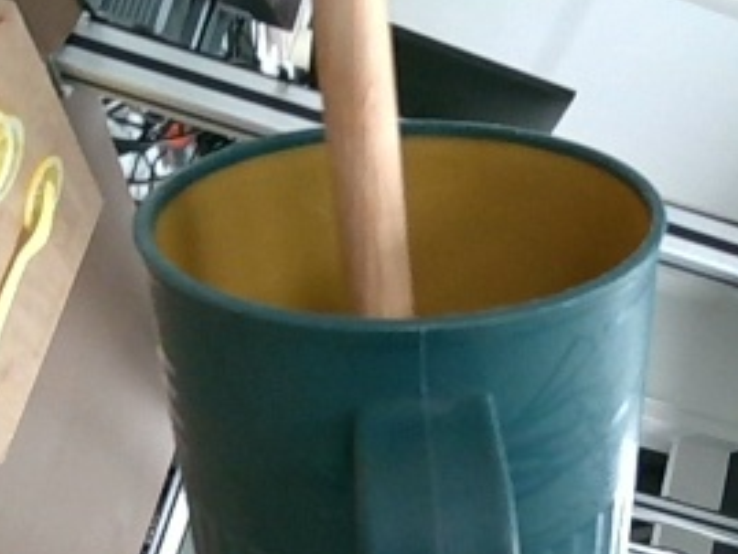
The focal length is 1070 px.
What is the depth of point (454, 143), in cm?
19.3
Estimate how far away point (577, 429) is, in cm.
14.0
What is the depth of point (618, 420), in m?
0.148
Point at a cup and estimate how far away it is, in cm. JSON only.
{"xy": [412, 486], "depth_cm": 12.0}
